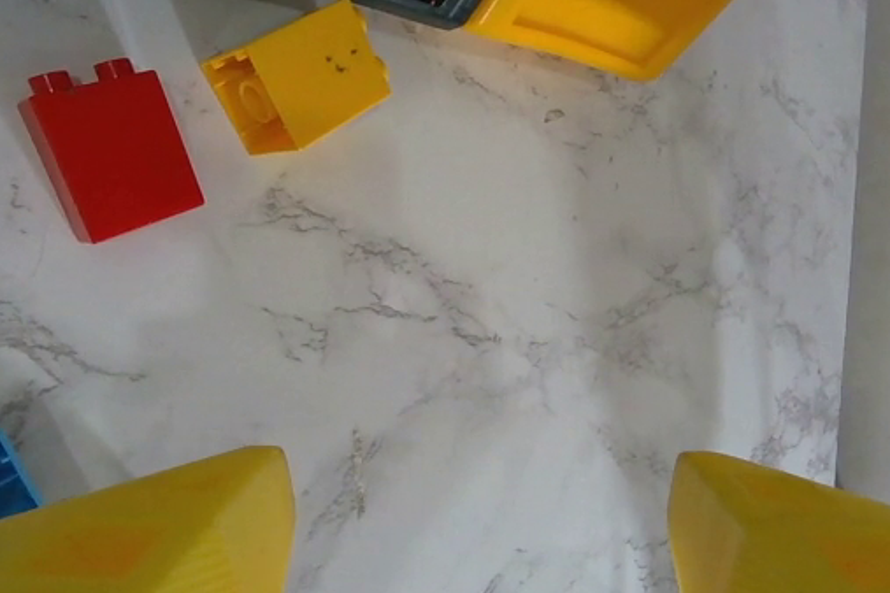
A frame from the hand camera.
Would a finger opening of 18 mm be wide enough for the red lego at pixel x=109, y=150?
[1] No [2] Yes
[1]
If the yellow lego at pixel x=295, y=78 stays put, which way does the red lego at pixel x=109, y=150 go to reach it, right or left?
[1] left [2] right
[2]
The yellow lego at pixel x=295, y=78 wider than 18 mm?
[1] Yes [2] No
[1]
